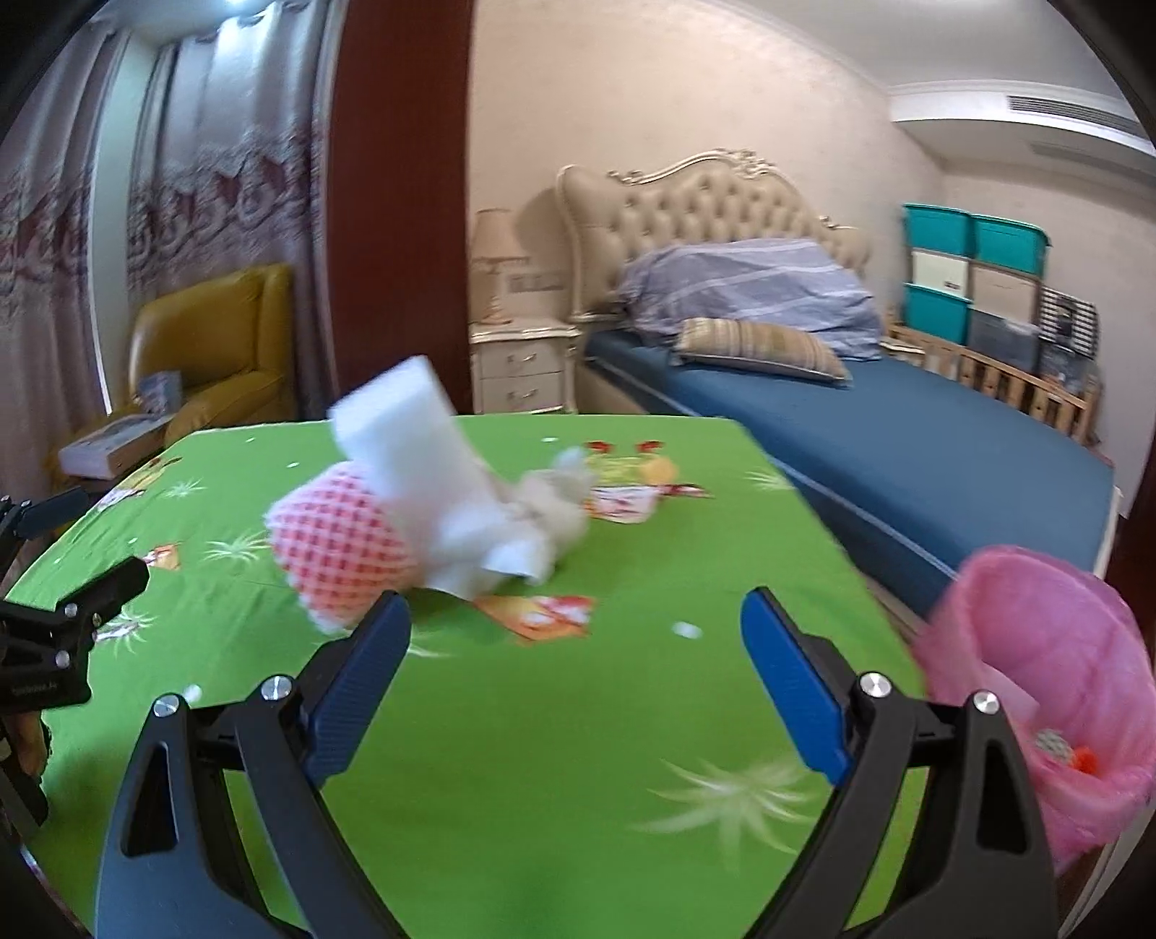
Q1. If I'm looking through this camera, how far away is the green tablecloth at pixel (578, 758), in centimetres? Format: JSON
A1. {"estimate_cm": 15.6}

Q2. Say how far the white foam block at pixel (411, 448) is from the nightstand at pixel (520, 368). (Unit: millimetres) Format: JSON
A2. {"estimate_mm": 1530}

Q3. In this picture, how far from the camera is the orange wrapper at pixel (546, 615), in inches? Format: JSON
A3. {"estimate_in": 9.1}

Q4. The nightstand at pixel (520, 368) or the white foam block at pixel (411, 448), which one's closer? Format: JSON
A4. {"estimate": "white foam block"}

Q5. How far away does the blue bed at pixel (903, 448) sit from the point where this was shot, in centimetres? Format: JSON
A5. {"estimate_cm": 76.1}

